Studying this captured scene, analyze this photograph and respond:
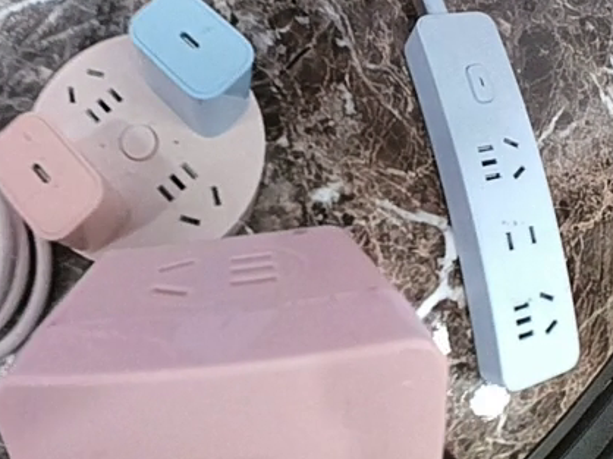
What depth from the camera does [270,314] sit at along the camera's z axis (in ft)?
0.226

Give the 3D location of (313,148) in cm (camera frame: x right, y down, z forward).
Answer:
(0.3, -3.7, 22.8)

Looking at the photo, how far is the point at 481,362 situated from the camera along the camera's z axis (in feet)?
0.716

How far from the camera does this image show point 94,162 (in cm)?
18.5

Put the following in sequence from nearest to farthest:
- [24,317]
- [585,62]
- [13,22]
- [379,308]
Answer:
[379,308] → [24,317] → [13,22] → [585,62]

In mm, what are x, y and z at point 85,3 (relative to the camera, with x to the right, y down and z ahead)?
(-111, -115, 222)

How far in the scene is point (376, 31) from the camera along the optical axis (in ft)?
0.791

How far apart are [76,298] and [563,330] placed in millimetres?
203

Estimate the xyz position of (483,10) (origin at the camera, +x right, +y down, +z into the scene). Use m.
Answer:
(0.102, -0.119, 0.253)

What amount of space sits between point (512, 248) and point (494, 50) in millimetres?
92

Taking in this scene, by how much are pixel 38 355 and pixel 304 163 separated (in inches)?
6.99

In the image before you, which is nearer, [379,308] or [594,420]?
[379,308]

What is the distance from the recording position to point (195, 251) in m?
0.100

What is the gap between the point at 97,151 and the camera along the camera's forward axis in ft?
0.608

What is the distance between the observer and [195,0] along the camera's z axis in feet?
0.510

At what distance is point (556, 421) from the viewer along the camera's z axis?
0.229 metres

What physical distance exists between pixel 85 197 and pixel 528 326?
0.183 meters

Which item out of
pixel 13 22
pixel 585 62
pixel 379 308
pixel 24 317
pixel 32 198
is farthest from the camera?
pixel 585 62

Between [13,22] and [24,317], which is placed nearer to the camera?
[24,317]

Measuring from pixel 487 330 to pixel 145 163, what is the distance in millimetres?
160

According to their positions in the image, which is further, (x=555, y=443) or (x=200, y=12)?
(x=555, y=443)

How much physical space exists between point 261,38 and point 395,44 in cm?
6.8

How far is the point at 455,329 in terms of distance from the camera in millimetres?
227
